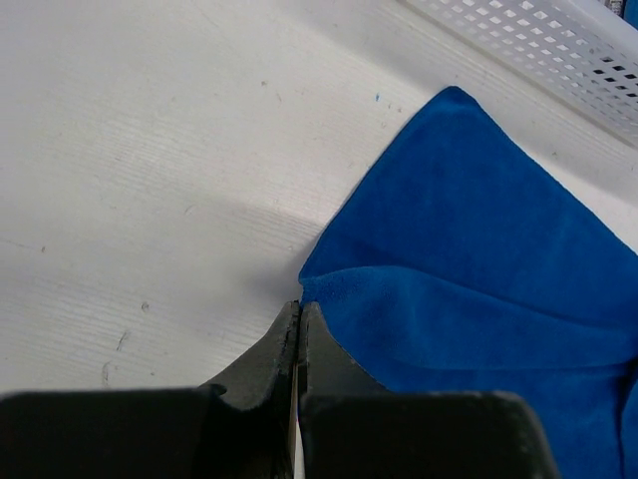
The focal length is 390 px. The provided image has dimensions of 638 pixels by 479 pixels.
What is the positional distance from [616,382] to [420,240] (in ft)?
0.750

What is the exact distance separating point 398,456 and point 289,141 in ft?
0.771

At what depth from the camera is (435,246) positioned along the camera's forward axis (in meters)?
0.278

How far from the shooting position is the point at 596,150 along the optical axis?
1.058 ft

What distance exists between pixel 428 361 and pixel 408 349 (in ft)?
0.065

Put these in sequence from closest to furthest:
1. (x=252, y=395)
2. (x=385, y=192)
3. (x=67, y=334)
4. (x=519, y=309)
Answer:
(x=252, y=395) < (x=67, y=334) < (x=385, y=192) < (x=519, y=309)

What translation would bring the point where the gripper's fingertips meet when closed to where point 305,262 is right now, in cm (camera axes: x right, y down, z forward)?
(-0.5, -1.1, 10.3)

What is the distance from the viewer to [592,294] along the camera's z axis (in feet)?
1.055

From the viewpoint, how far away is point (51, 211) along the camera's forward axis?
0.211 meters

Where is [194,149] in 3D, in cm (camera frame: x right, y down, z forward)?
(-7.8, -5.6, 23.2)

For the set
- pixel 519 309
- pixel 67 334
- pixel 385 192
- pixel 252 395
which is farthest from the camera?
pixel 519 309

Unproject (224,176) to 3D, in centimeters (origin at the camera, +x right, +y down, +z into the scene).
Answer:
(-6.2, -4.1, 23.8)

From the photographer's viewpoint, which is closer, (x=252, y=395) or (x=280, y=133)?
(x=252, y=395)

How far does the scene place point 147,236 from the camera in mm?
225

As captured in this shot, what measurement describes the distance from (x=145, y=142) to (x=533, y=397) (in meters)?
0.338

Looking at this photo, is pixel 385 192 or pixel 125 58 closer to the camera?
pixel 125 58

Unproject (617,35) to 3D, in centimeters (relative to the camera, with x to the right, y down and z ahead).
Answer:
(14.5, -10.3, 19.1)

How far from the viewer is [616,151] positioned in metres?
0.329

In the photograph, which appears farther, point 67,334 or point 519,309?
point 519,309

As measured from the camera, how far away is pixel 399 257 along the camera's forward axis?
270mm

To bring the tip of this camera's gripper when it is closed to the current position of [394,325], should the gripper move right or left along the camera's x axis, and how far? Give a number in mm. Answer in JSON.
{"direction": "right", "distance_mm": 55}

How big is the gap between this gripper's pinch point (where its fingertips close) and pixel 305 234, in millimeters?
109

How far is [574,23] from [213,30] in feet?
0.664

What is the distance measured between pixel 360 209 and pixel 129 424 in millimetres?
236

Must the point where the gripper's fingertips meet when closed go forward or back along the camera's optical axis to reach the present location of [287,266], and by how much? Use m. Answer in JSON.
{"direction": "forward", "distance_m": 0.101}

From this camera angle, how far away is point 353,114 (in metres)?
0.261

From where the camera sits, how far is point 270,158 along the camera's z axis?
245 millimetres
